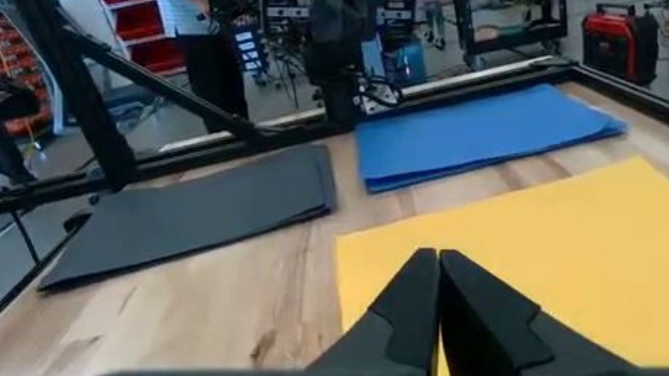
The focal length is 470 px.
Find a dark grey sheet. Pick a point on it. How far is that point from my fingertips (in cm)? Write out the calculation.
Where the fingertips would meet: pixel (441, 277), depth ≈ 10.9 cm
Dark grey sheet: pixel (155, 225), depth ≈ 56.0 cm
Forward = object depth − fingertip depth = 56.0 − 10.9 = 45.1 cm
Right of the fingertips ≈ -29.6 cm
Down from the fingertips ≈ 1.5 cm
Distance = √(forward² + right² + down²) = √(45.1² + (-29.6)² + 1.5²) = 54.0 cm
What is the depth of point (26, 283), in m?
0.504
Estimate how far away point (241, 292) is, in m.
0.406
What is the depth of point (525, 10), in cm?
366.8
